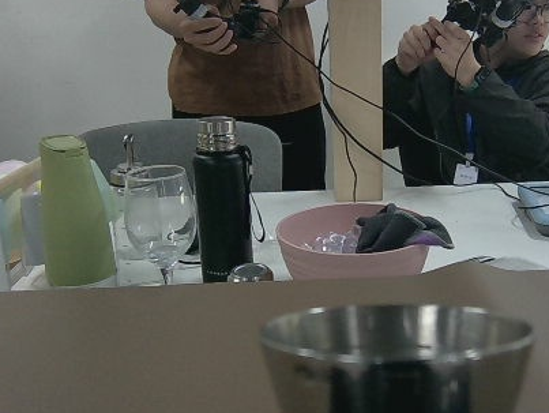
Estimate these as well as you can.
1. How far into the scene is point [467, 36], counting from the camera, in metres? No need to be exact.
1.24
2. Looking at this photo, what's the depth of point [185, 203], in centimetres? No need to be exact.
69
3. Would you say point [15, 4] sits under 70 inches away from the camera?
No.
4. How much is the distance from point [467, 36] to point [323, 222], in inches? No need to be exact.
24
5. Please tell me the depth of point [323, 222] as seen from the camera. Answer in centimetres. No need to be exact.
86
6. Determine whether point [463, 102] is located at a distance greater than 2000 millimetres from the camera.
No.
